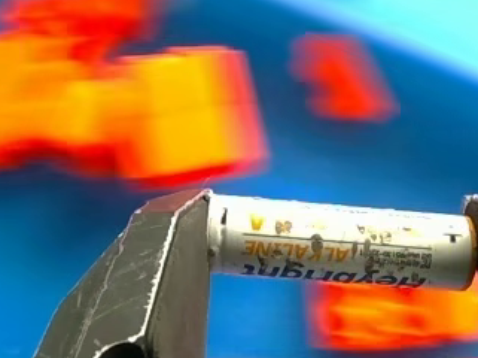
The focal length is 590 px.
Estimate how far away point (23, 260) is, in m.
0.18
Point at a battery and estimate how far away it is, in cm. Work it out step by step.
Pixel: (340, 243)
Edge pixels: (336, 282), (343, 206)
Size in pixels = √((343 - 336)² + (282 - 206)²) = 76 px
Real size ≈ 1.4 cm
Distance from the camera = focal length · real size / size in pixels = 590 · 1.4 / 76 = 10.9 cm
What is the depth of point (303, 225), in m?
0.11
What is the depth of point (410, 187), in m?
0.21
